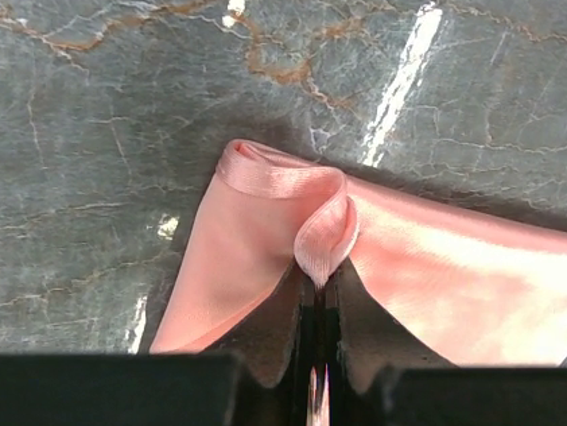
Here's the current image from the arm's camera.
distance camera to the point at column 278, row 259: 0.159 meters
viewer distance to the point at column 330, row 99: 0.137 meters
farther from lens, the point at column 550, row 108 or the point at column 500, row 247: the point at column 500, row 247
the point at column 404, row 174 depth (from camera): 0.158 meters
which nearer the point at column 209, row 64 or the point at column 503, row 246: the point at column 209, row 64
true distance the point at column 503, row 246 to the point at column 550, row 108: 0.052 meters
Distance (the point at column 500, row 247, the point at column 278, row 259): 0.084 meters
